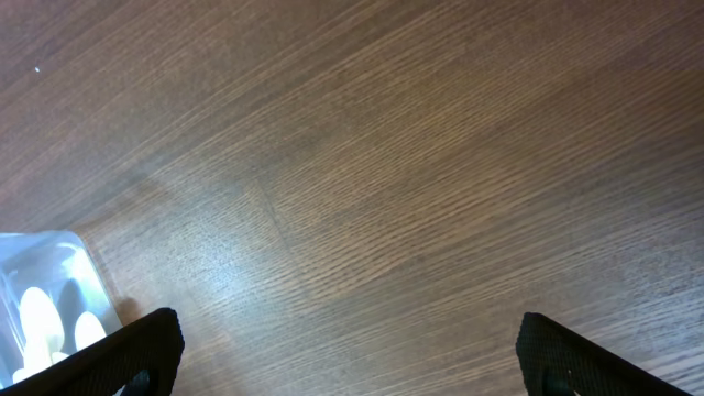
At what distance from the camera does the spot at (438,180) appear?
0.232 m
At what distance from the camera does the spot at (558,275) appear?
0.219 m
At what distance from the camera does the spot at (524,283) appear?
0.223 m
At what distance from the camera does the spot at (653,352) appear?
0.209 m
At what distance from the camera does the spot at (249,376) appear?
0.270 m
